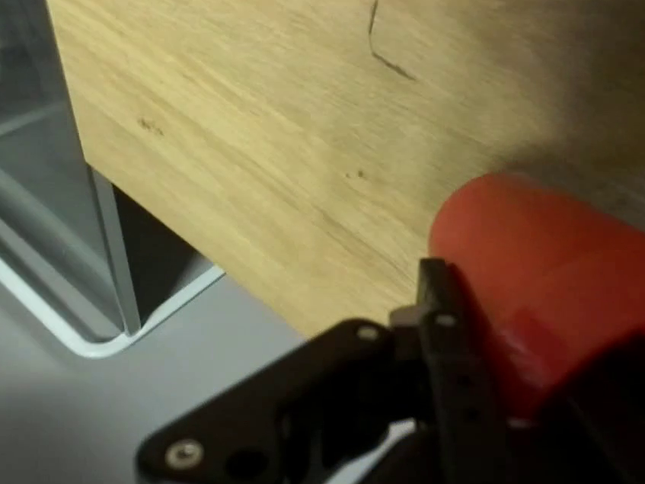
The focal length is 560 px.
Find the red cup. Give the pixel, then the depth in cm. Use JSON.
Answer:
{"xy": [548, 259], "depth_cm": 12.8}

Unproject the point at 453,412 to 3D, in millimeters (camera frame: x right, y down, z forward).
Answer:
(21, 27, 87)

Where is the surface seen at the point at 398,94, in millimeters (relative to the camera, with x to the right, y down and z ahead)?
(37, -71, 268)

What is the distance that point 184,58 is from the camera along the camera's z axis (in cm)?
35.8

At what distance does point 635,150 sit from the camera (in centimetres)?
21.2

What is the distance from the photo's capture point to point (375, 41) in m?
0.261

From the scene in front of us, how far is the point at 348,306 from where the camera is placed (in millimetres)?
391

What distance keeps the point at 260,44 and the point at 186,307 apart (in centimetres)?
76.3

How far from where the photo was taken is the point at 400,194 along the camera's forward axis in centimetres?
30.1

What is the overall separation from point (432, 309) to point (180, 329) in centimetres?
89.3

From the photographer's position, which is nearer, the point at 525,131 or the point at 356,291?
the point at 525,131

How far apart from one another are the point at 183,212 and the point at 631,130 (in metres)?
0.350

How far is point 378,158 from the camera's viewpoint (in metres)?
0.297

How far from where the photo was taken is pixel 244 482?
81 mm

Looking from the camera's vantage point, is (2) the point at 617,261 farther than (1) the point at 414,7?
No

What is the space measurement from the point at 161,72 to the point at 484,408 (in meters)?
0.354

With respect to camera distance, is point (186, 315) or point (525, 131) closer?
point (525, 131)

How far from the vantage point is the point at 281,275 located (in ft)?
1.392
